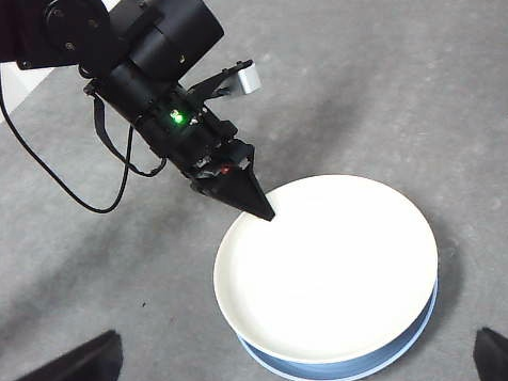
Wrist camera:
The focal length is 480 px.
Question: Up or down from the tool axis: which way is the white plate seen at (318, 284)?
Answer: down

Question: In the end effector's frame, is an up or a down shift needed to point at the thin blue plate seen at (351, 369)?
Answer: down

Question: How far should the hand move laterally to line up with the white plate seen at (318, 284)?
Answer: 1.9 centimetres right

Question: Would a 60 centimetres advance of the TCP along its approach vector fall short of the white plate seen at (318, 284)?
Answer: no

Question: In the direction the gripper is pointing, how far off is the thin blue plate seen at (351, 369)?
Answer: 22.6 centimetres

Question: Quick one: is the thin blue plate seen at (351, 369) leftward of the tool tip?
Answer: no

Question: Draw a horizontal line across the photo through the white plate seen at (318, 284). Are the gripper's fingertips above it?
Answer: no

